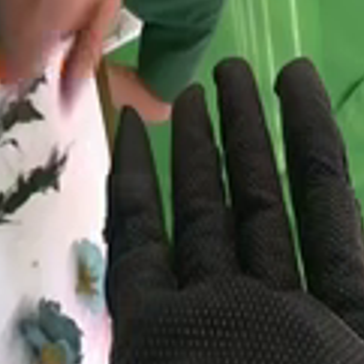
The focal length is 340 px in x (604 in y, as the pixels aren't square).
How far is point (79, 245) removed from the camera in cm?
34.4

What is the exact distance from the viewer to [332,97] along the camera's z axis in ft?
4.534

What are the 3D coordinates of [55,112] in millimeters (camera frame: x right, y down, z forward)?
(-114, -37, 334)

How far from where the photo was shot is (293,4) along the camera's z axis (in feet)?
4.315

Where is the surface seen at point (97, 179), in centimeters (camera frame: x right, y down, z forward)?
(-9.6, -0.3, 42.0)

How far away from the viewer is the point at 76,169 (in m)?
0.366

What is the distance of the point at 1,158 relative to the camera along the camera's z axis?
0.249 metres

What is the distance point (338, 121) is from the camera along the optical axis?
4.603ft

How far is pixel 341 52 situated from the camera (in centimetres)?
134.6

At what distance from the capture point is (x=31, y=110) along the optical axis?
0.956 ft

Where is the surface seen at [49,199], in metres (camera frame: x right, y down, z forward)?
(-0.108, 0.007, 0.305)

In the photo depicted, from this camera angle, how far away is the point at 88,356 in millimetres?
343
